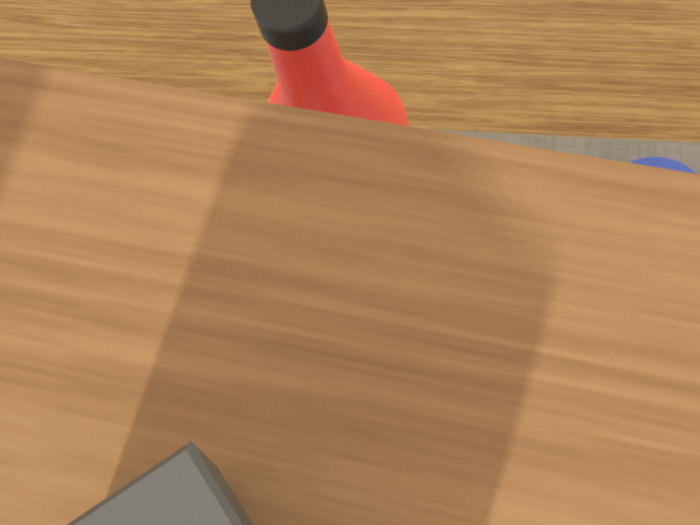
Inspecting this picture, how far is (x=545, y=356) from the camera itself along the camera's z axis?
0.239 metres

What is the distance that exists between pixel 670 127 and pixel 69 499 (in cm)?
119.3

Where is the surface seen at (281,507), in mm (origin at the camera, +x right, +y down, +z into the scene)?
(-13, 45, 235)

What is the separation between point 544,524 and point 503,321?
0.129 ft

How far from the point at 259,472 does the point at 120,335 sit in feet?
0.134

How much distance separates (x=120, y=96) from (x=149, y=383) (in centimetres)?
6.6

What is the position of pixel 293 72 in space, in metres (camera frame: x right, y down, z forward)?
(-0.025, -0.083, 0.557)

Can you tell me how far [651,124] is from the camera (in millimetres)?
1351

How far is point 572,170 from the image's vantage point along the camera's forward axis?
253 mm

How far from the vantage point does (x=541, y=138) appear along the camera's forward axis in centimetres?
82.4

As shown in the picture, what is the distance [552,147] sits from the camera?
0.821m

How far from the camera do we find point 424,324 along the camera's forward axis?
0.245 meters

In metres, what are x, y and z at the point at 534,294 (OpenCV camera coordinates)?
(0.036, 0.006, 0.244)

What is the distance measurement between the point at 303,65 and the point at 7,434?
0.328 meters

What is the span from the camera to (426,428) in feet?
0.777

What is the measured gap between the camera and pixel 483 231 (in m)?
0.251

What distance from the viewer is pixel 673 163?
0.782 meters
